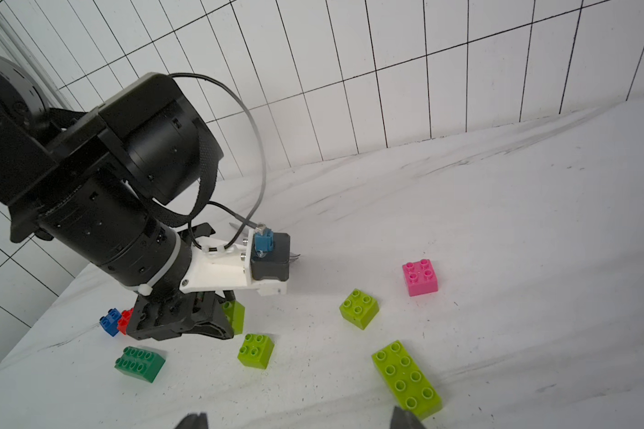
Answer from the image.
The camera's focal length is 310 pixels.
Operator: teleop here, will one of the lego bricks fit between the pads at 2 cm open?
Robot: no
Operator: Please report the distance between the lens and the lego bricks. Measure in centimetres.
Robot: 28.1 cm
